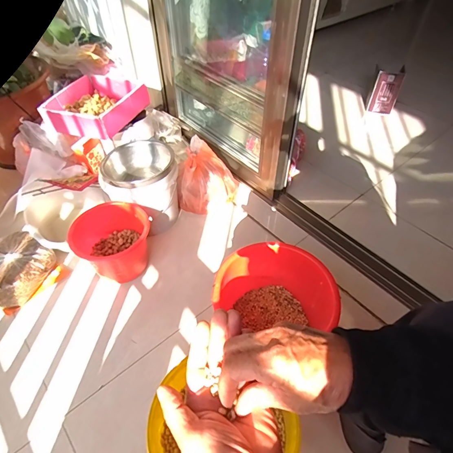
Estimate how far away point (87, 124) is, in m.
1.199
